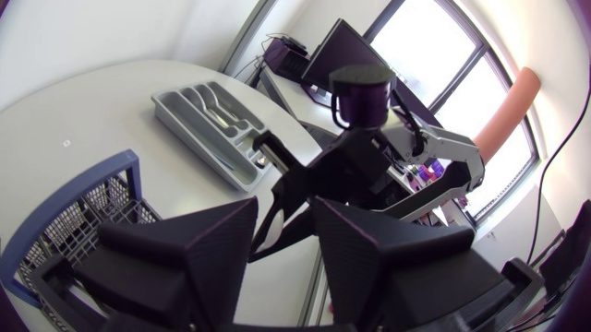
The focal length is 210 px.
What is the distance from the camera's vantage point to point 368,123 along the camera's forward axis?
19.3cm

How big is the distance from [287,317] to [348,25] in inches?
52.21

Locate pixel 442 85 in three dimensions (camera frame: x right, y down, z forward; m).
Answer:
(1.801, -0.754, 1.843)

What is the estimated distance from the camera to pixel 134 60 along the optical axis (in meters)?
0.60

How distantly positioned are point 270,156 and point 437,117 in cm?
255.8

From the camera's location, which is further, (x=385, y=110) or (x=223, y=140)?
(x=223, y=140)

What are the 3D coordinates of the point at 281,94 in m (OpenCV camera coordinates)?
(-0.031, -0.311, 1.133)

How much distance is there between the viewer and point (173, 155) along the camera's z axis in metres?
0.44

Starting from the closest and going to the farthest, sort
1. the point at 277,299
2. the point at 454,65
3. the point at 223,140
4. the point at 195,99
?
the point at 277,299, the point at 223,140, the point at 195,99, the point at 454,65

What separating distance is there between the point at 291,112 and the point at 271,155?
2.826 ft

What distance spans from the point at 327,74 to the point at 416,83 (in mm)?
1415

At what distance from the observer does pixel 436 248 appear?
0.04 m

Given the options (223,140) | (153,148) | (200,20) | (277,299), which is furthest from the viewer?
(200,20)

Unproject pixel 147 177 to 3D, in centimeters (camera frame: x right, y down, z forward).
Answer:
(-28.7, 5.6, 36.1)

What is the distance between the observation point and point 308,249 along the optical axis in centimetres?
47.3

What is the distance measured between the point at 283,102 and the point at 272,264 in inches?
35.76

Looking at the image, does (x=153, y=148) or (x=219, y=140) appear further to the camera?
(x=219, y=140)

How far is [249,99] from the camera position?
2.844 feet

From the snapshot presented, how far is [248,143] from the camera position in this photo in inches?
24.64

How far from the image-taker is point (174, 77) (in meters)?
0.66

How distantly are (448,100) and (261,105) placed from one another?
226.2cm

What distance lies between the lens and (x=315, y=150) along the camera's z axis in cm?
86.3

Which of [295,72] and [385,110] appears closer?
[385,110]
